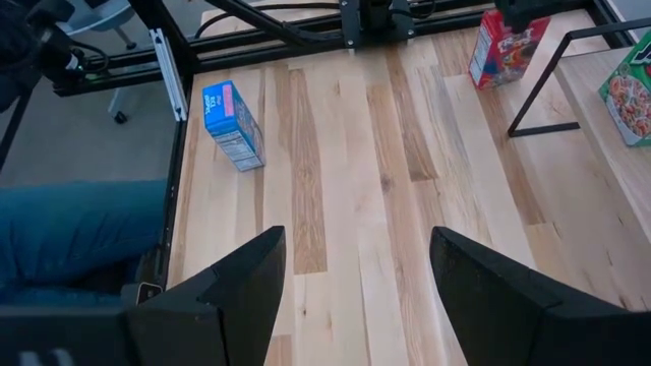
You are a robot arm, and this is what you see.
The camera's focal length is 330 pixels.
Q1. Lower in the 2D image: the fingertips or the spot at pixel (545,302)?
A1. the spot at pixel (545,302)

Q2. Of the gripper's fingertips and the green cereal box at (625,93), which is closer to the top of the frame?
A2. the green cereal box at (625,93)

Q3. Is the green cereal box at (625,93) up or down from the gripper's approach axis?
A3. up

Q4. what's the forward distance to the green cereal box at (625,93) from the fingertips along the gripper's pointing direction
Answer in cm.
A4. 21.8 cm

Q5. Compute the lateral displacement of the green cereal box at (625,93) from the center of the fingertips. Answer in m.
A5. 0.262 m right

